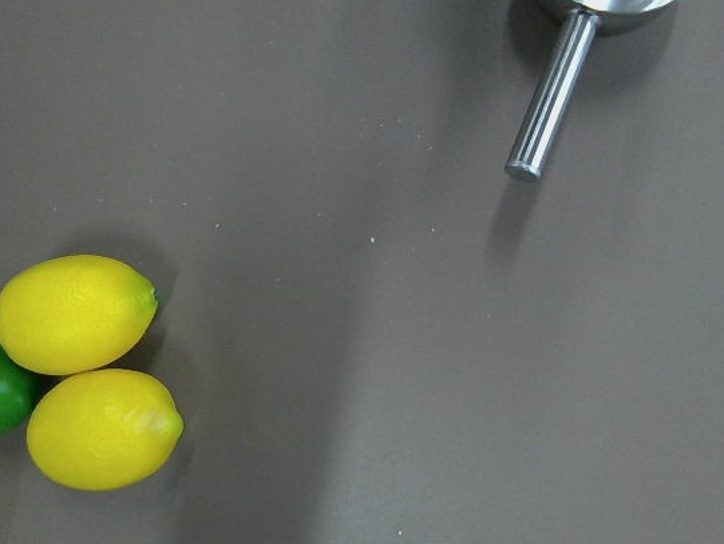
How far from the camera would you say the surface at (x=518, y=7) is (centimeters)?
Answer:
That's 36.9 cm.
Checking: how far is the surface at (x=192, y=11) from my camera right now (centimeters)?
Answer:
Roughly 39.1 cm.
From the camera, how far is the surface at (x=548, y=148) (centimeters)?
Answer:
Looks like 31.6 cm.
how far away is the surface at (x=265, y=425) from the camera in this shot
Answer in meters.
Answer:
0.378 m.
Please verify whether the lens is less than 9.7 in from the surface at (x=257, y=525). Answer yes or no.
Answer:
no
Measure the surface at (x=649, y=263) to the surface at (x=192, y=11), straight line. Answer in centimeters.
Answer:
roughly 31.9 cm
